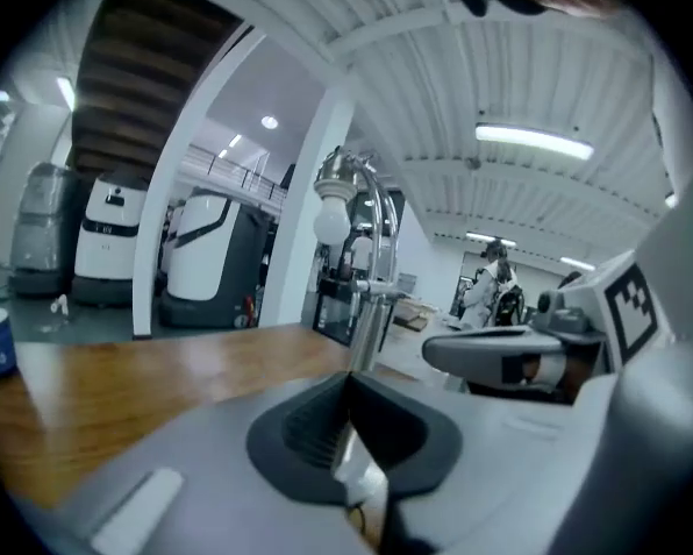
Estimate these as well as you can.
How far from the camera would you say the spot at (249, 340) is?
The spot at (249, 340) appears at a camera distance of 414 mm.
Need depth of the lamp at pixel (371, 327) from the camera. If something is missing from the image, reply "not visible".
The range from the camera to the lamp at pixel (371, 327) is 156 mm.
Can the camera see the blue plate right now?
No.
